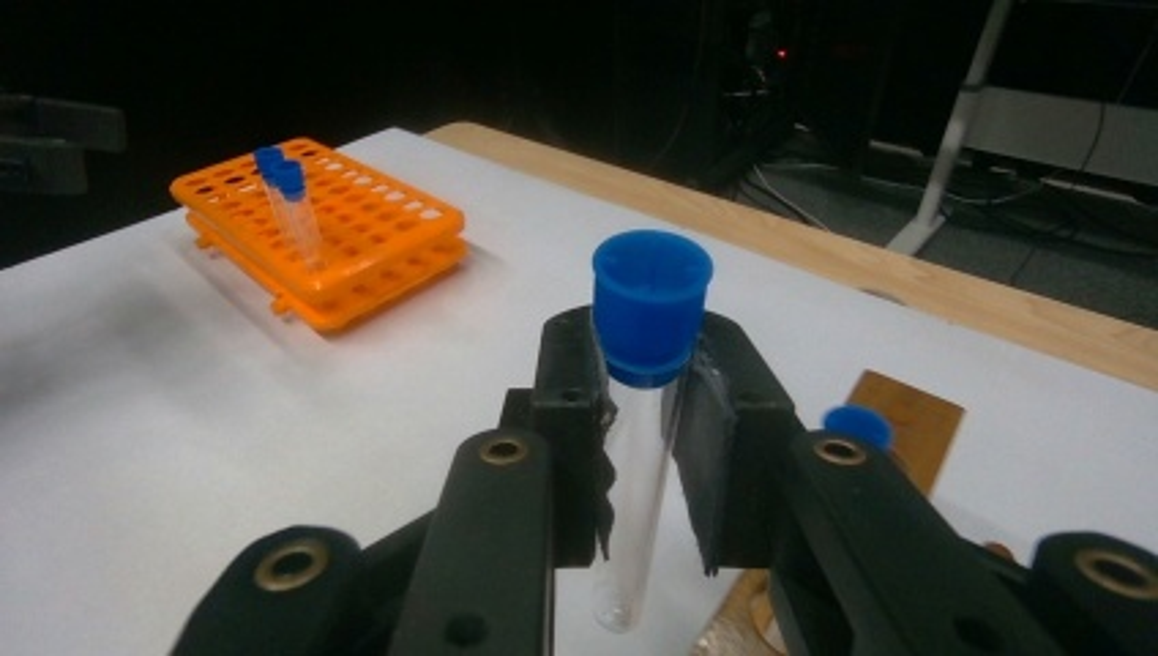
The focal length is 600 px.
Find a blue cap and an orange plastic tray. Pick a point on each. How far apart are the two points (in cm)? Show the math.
Blue cap: pixel (654, 266), depth ≈ 7.0 cm
Orange plastic tray: pixel (389, 225), depth ≈ 40.7 cm
Gap in the image plane ≈ 15.2 cm
Depth gap = 40.7 − 7.0 = 33.7 cm
Distance = √(gap in the image plane² + depth gap²) = √(15.2² + 33.7²) = 37.0 cm
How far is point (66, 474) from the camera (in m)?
0.310
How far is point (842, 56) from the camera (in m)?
1.652
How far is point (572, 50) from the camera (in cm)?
158.2
